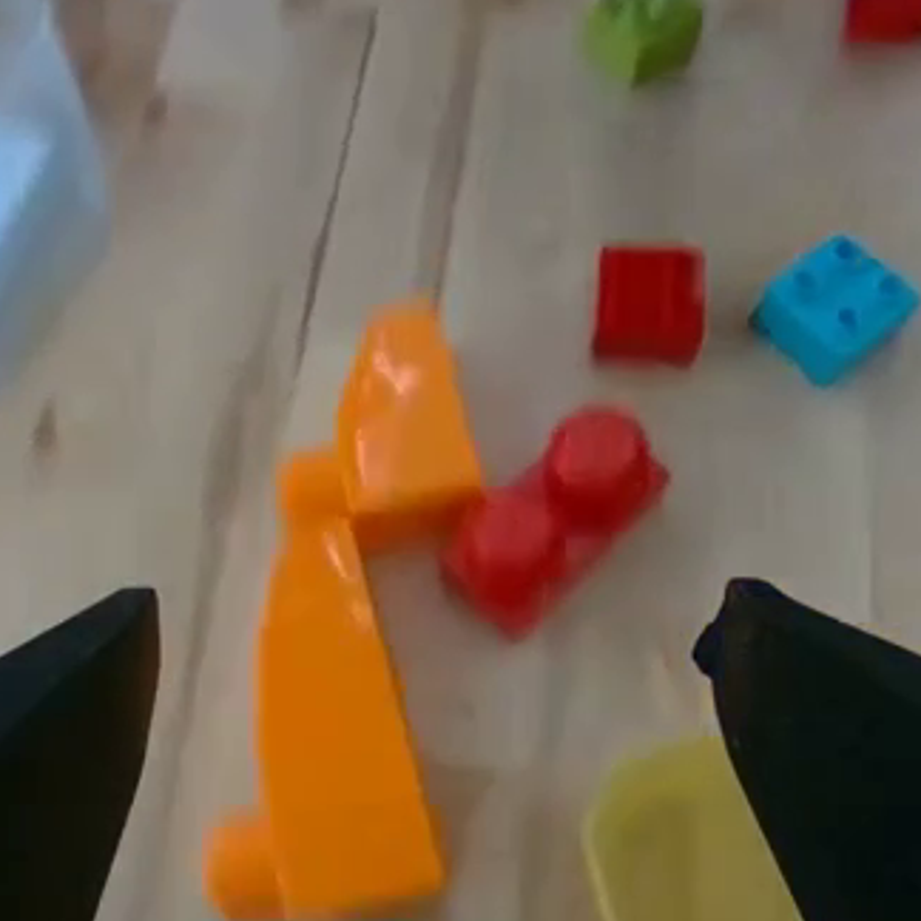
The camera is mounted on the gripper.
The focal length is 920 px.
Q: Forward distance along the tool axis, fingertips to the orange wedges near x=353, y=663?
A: 10.6 centimeters
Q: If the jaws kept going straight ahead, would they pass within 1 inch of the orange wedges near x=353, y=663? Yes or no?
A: no
